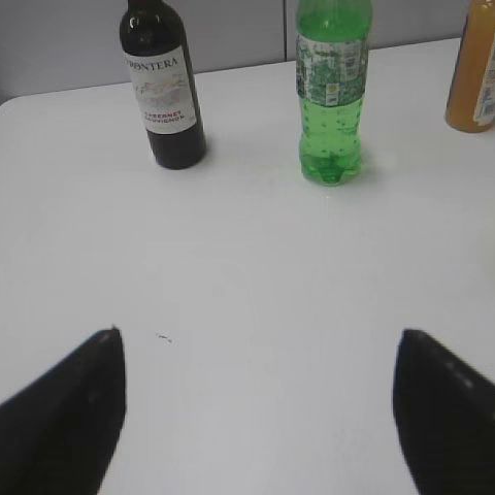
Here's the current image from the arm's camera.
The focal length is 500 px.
**Are you pointing at the sprite bottle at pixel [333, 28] closely enough that the miss is under 5 cm?**
no

